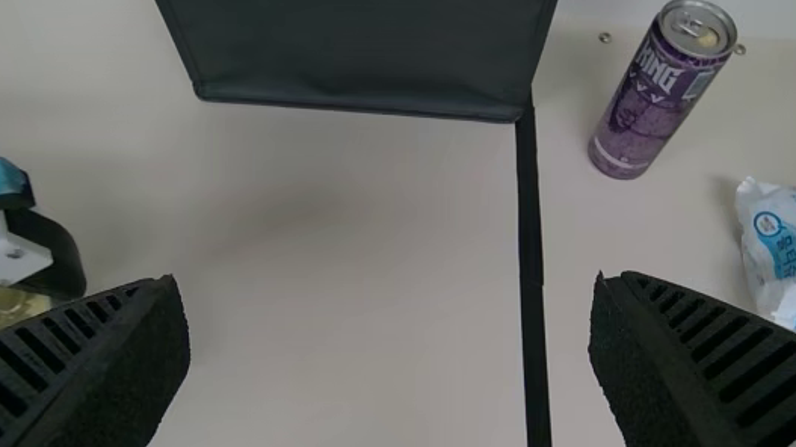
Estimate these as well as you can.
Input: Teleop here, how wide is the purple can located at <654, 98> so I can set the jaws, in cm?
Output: 5.5
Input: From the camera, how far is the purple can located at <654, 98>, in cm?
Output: 42.7
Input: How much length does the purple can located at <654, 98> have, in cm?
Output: 15.4
